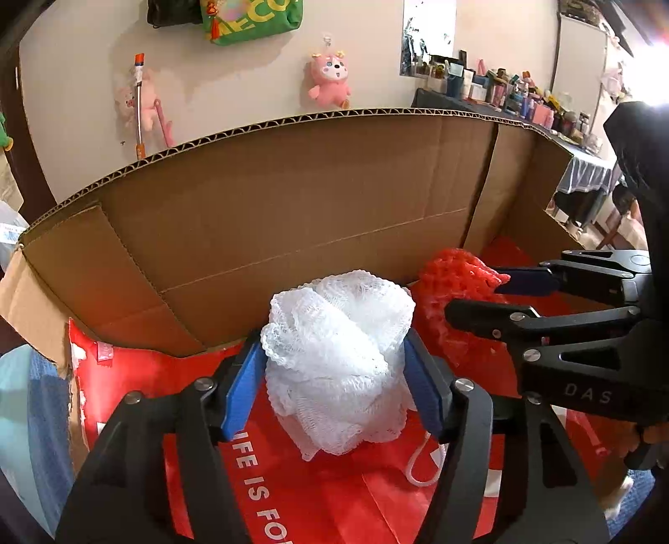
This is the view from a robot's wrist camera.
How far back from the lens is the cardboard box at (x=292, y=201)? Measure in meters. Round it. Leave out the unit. 0.11
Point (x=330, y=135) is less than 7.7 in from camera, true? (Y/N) Y
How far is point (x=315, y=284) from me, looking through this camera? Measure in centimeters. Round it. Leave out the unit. 12
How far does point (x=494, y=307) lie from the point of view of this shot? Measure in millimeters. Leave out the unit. 107
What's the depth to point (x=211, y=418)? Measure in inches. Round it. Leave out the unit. 2
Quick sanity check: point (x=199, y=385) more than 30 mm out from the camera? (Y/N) Y
